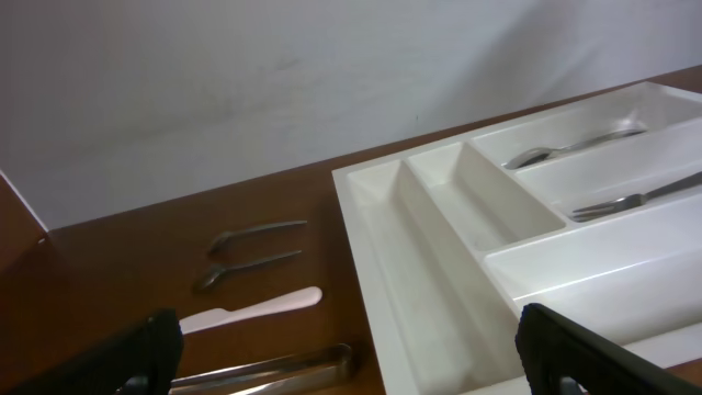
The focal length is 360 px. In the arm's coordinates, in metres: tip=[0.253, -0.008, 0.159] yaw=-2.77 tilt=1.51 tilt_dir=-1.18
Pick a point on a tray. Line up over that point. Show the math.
Tray: at (472, 248)
Going straight down, the gripper lands: below the image
Offset right in the image ≈ 0.071 m
Offset up in the image ≈ 0.159 m
Image right, in the arm's axes = (cos(yaw), sin(yaw)) = (cos(-2.77), sin(-2.77)) = (-0.932, -0.363)
Image up, in the arm's axes = (-sin(yaw), cos(yaw)) = (0.363, -0.932)
Move = offset right × image right + offset up × image up = 0.071 × (-0.932, -0.363) + 0.159 × (0.363, -0.932) = (-0.008, -0.174) m
Goal = tip + move = (0.253, -0.008) + (-0.008, -0.174) = (0.245, -0.182) m
Distance to move = √((-0.008)² + (-0.174)²) = 0.174 m
Lined up to begin with (within 0.02 m)? 0.174 ≥ 0.02, so no
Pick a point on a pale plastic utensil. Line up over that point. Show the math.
Pale plastic utensil: at (303, 297)
Going straight down, the gripper lands: below the image
Offset right in the image ≈ -0.086 m
Offset up in the image ≈ 0.184 m
Image right, in the arm's axes = (cos(yaw), sin(yaw)) = (cos(-2.77), sin(-2.77)) = (-0.932, -0.363)
Image up, in the arm's axes = (-sin(yaw), cos(yaw)) = (0.363, -0.932)
Move = offset right × image right + offset up × image up = -0.086 × (-0.932, -0.363) + 0.184 × (0.363, -0.932) = (0.147, -0.140) m
Goal = tip + move = (0.253, -0.008) + (0.147, -0.140) = (0.400, -0.148) m
Distance to move = √(0.147² + (-0.140)²) = 0.203 m
Lined up to begin with (within 0.02 m)? 0.203 ≥ 0.02, so no
